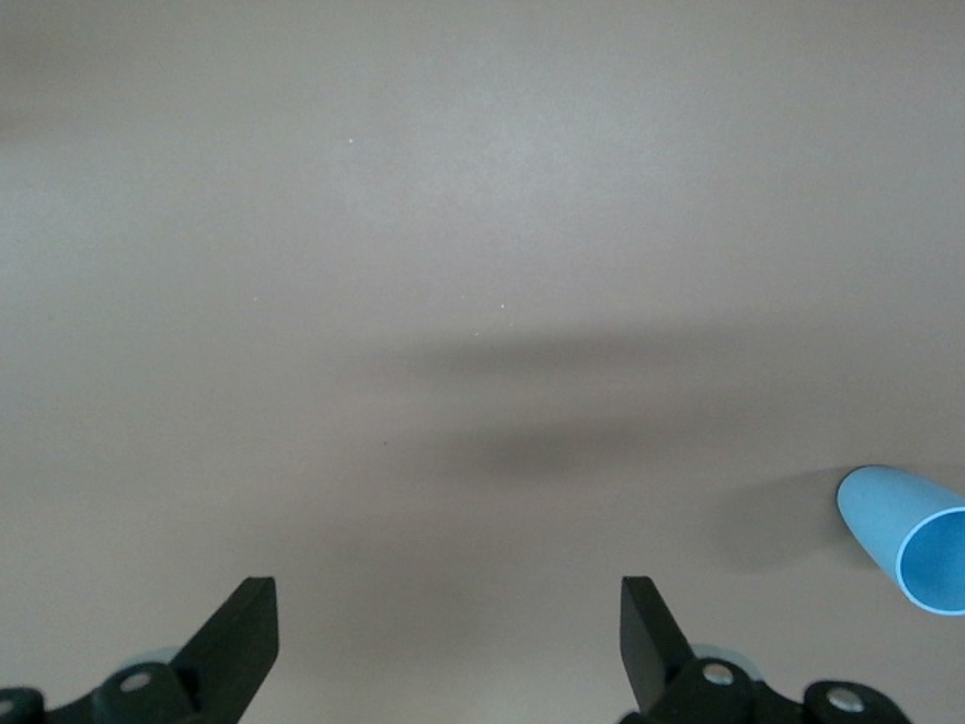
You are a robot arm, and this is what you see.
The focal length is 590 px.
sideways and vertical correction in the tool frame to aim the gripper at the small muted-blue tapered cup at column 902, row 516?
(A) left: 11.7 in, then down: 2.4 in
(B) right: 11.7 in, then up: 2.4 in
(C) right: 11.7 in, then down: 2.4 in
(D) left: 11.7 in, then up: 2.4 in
C
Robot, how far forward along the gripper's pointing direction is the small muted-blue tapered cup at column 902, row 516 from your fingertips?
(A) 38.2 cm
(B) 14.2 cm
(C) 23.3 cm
C
